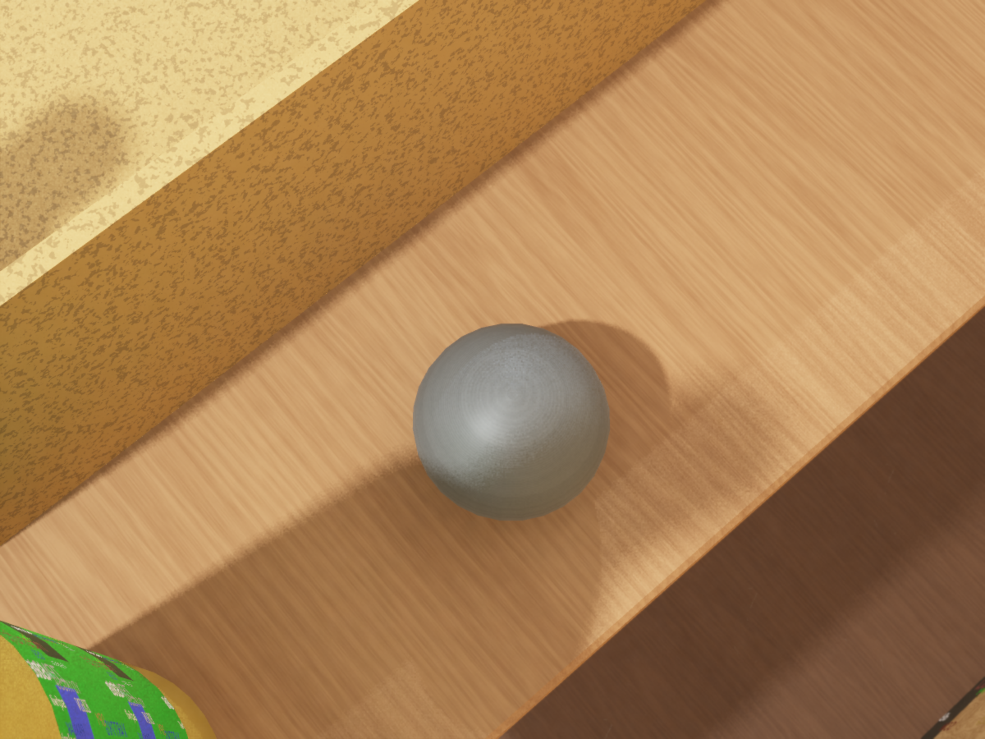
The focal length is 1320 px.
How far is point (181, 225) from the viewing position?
32.3 cm

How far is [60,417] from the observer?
359 millimetres

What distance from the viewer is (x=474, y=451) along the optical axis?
356 millimetres

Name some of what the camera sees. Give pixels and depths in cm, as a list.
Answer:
- ball (510,422): 35.3 cm

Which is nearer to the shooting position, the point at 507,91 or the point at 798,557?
the point at 507,91

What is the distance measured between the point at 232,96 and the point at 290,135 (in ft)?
0.412

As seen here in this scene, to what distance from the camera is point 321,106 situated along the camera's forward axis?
1.067 feet

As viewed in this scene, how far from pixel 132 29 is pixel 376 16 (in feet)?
0.542

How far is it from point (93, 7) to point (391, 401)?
6.84 inches

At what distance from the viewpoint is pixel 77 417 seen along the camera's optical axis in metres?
0.366

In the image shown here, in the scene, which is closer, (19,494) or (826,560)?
(19,494)

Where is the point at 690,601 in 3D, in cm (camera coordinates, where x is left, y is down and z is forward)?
(-15.4, 18.0, 102.7)

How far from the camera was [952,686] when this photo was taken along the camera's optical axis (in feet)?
3.309

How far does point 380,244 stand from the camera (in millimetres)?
422

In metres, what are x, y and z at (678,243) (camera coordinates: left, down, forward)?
(-0.060, -0.041, 0.429)

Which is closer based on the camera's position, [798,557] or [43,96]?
[43,96]

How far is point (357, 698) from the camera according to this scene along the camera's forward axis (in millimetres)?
386

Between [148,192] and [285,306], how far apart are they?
0.356 feet
